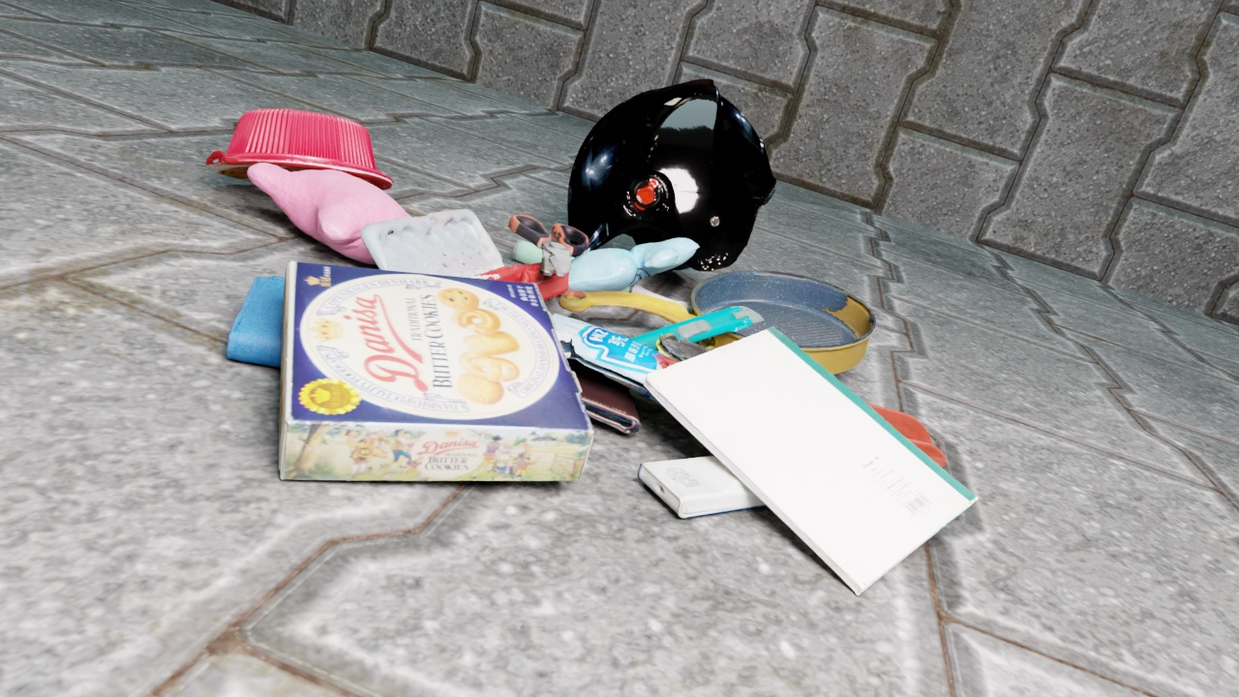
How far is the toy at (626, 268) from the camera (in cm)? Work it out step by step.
Edges: (569, 274), (692, 256)
Physical span parallel to the image plane ≈ 13.3 cm
Span in pixels = sqrt((692 - 569)^2 + (274 - 256)^2) = 124 px
Focal length ≈ 890 px
Depth = focal length * physical span / span in pixels = 890 * 13.3 / 124 = 95.5 cm
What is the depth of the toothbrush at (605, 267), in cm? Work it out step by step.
Edges: (514, 256), (695, 254)
Physical span parallel to the image plane ≈ 21.0 cm
Span in pixels = sqrt((695 - 514)^2 + (256 - 254)^2) = 181 px
Depth = focal length * physical span / span in pixels = 890 * 21.0 / 181 = 103.3 cm
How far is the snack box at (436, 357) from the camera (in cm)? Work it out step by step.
Edges: (279, 426), (592, 426)
Physical span parallel to the image plane ≈ 20.7 cm
Span in pixels = 592 - 279 = 313 px
Depth = focal length * physical span / span in pixels = 890 * 20.7 / 313 = 58.9 cm
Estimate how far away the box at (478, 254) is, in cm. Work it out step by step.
Edges: (362, 229), (570, 267)
Physical span parallel to the image plane ≈ 19.9 cm
Span in pixels = sqrt((570 - 362)^2 + (267 - 229)^2) = 211 px
Depth = focal length * physical span / span in pixels = 890 * 19.9 / 211 = 83.9 cm
